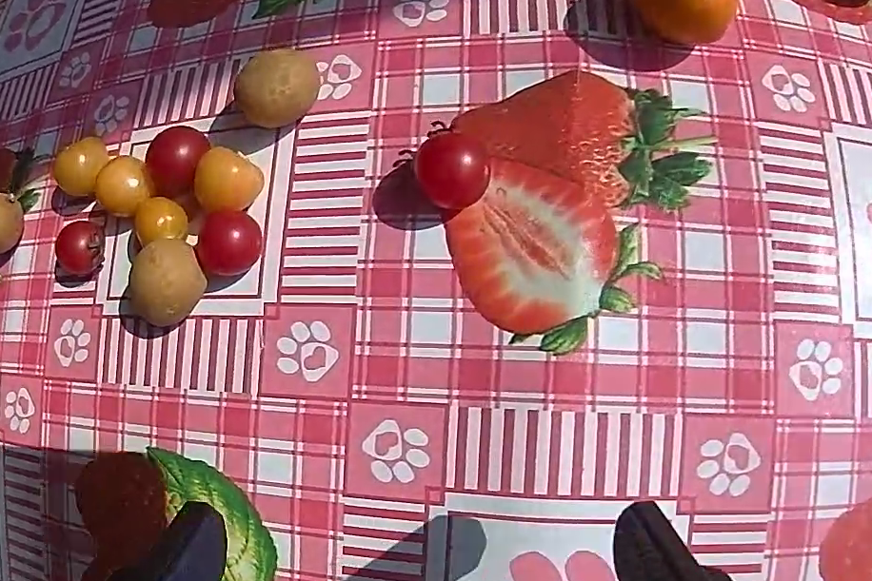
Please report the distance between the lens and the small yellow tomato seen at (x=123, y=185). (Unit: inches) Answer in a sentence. The small yellow tomato seen at (x=123, y=185) has a depth from the camera of 7 inches.
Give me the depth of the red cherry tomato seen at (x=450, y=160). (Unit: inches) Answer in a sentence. The red cherry tomato seen at (x=450, y=160) appears at a camera distance of 6 inches.
